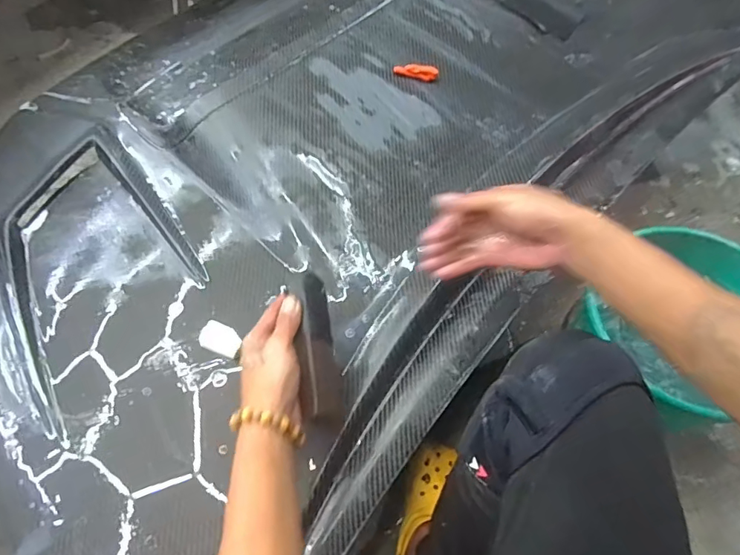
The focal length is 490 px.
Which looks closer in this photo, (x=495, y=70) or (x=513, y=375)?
(x=513, y=375)

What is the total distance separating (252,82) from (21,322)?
44.3 cm

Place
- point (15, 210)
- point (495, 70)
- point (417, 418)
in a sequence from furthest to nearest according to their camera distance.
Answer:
1. point (495, 70)
2. point (15, 210)
3. point (417, 418)

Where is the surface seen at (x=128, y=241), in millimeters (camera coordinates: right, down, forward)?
(-321, -48, 644)

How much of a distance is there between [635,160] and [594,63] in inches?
8.49

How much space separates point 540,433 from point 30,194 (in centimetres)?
74.0

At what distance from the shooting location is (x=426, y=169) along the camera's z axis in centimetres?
69.6

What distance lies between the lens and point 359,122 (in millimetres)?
704

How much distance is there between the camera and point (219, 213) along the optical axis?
0.65 metres

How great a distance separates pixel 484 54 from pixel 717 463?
75.0 cm

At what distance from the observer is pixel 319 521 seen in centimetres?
48.8

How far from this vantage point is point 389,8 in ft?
2.67

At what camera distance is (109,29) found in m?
1.35

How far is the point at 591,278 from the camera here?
429mm

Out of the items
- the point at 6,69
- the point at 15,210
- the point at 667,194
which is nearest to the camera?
the point at 15,210

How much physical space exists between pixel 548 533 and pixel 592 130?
0.59m

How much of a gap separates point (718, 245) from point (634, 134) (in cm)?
20.7

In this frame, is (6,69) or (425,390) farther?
(6,69)

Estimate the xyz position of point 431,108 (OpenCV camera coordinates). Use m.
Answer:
(0.090, -0.251, 0.740)

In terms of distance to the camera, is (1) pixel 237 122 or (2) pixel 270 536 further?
(1) pixel 237 122

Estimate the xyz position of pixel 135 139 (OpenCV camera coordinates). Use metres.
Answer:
(-0.345, -0.203, 0.714)

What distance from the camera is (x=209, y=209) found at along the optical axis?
2.140ft

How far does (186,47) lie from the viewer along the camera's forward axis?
88.2 cm
